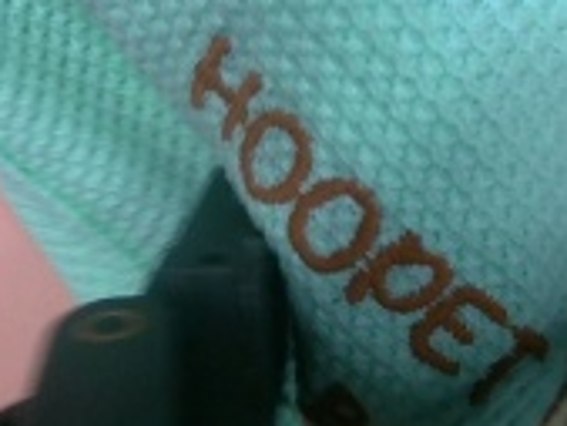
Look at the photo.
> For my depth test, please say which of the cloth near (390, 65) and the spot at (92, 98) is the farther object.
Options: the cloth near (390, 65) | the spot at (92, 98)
the spot at (92, 98)
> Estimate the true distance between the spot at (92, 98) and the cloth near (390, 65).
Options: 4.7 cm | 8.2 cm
4.7 cm
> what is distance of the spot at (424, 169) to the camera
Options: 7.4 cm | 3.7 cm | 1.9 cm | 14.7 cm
7.4 cm
